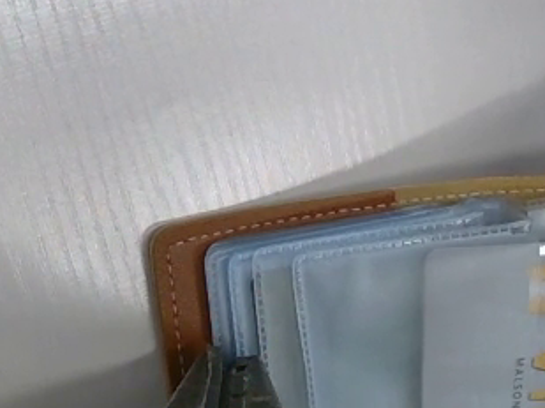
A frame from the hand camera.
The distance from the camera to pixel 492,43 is 7 inches.
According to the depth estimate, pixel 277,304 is 6 inches from the camera.
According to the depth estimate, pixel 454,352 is 6 inches from the camera.
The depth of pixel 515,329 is 6 inches.
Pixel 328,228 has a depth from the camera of 6 inches.
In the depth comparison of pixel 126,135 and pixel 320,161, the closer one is pixel 126,135.
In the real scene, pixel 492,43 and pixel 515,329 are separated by 3 inches, point to point.
